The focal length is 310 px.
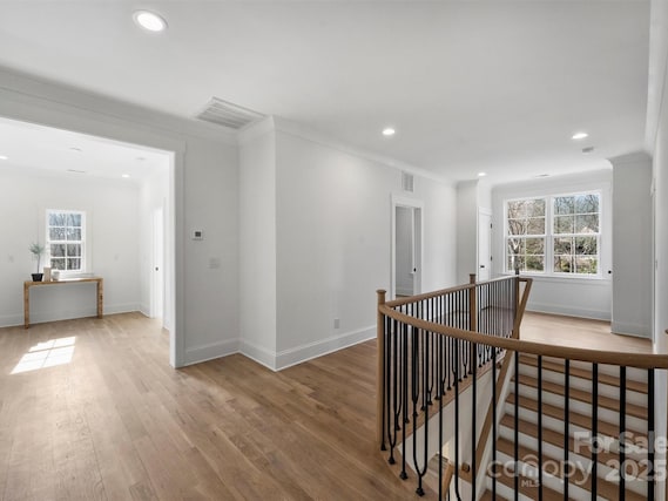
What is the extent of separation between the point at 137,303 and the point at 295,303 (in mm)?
4625

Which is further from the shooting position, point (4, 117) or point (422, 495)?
point (4, 117)

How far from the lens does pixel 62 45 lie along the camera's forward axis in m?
2.12

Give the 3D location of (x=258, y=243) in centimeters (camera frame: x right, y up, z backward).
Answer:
(-93, 9, -372)

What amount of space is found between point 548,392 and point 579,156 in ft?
12.5

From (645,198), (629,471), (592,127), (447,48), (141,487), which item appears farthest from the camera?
(645,198)

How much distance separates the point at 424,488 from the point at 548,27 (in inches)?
121

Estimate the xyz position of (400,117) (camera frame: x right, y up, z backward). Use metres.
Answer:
(0.75, 1.50, -3.52)

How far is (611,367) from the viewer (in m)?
3.74

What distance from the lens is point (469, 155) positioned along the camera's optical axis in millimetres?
5016

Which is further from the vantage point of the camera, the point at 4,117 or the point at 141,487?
the point at 4,117

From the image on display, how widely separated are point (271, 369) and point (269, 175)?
7.31 feet

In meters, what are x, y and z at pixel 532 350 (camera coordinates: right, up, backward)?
(0.88, -0.44, -1.41)

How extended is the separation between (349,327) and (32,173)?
6.17 metres

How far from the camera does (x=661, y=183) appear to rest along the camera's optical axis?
281 centimetres

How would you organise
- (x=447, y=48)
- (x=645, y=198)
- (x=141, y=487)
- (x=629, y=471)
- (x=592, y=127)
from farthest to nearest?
(x=645, y=198)
(x=592, y=127)
(x=629, y=471)
(x=447, y=48)
(x=141, y=487)

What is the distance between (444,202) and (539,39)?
4474 millimetres

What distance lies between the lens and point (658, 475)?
6.60ft

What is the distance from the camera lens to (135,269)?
20.9 feet

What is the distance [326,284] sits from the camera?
4070mm

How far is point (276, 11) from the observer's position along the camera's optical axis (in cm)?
189

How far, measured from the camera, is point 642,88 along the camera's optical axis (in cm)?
296

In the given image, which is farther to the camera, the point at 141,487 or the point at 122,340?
the point at 122,340
